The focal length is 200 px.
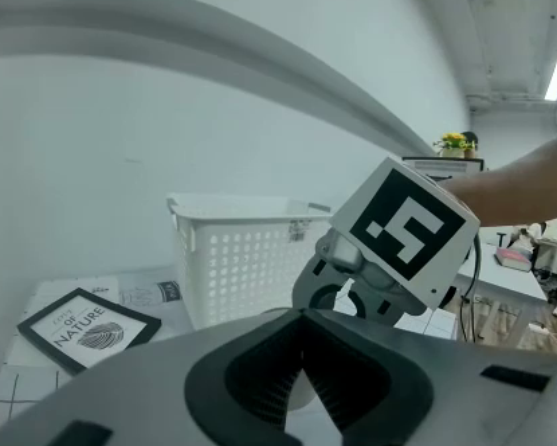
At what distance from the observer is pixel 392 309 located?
13.8 centimetres

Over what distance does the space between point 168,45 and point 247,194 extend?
0.57m

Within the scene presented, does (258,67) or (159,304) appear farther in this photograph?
(258,67)

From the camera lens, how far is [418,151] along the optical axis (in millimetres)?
1549

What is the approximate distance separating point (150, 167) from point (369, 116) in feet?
3.77

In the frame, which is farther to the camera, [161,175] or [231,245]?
[161,175]

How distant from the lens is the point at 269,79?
670 millimetres

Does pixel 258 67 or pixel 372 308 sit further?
pixel 258 67

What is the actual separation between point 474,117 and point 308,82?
4.48m

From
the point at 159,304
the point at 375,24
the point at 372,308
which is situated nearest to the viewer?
the point at 372,308

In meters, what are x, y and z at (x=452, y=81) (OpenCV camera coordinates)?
(2.176, -1.788, 1.653)

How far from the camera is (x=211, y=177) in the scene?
67.5 centimetres

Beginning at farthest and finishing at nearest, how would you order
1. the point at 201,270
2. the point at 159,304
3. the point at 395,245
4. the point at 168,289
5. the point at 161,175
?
1. the point at 161,175
2. the point at 168,289
3. the point at 159,304
4. the point at 201,270
5. the point at 395,245

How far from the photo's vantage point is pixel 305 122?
81.2 centimetres

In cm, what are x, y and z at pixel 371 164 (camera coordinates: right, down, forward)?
(58.2, -36.8, 116.2)

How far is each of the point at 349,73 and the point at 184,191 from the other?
790 mm

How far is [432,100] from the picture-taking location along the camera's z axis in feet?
4.15

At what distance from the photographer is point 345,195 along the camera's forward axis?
1091 mm

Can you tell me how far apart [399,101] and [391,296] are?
127.3 cm

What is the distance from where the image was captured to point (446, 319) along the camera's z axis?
1.313ft

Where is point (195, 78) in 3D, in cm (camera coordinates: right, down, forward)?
(-27.8, -45.2, 54.2)

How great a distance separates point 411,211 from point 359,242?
0.126 ft

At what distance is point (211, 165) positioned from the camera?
663 millimetres
